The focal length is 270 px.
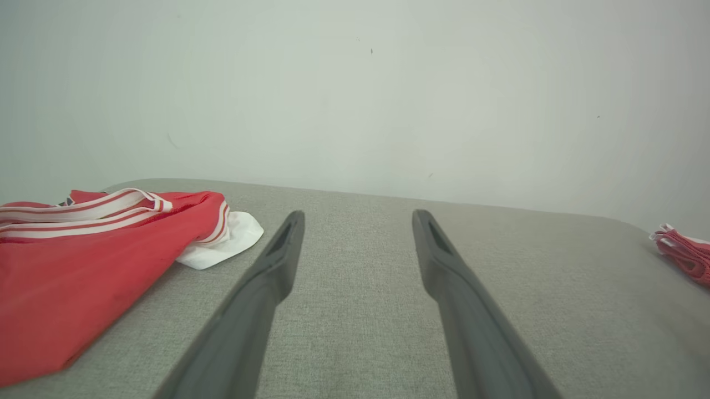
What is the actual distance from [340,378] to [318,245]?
0.493ft

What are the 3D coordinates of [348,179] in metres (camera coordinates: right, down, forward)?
(-0.021, -0.079, 0.645)

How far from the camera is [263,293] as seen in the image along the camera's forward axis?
0.072m

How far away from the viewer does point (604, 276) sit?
0.337 metres

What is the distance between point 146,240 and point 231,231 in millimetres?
82

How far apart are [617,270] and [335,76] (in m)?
0.568

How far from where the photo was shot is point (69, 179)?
59.8cm

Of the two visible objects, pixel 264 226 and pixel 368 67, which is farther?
pixel 368 67

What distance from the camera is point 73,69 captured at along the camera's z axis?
1.650 ft

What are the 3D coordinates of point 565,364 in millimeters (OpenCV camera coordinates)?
(179, 131, 225)

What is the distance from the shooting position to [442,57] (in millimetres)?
547

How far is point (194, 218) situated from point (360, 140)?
411mm

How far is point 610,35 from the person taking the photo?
54.5cm

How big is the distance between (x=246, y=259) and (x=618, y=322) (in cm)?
39.3

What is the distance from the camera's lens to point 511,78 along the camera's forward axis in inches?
22.53

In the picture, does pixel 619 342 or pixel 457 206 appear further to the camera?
pixel 457 206

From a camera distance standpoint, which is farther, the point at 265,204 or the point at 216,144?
the point at 216,144

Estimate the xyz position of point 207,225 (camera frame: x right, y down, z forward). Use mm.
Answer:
(-152, 13, 270)

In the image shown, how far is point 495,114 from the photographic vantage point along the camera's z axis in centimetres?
60.3

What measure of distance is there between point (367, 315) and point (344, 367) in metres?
0.050

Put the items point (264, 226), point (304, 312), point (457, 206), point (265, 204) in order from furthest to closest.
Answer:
point (457, 206)
point (265, 204)
point (264, 226)
point (304, 312)

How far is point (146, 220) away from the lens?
28.6 cm

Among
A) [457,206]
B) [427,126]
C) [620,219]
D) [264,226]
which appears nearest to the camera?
[264,226]
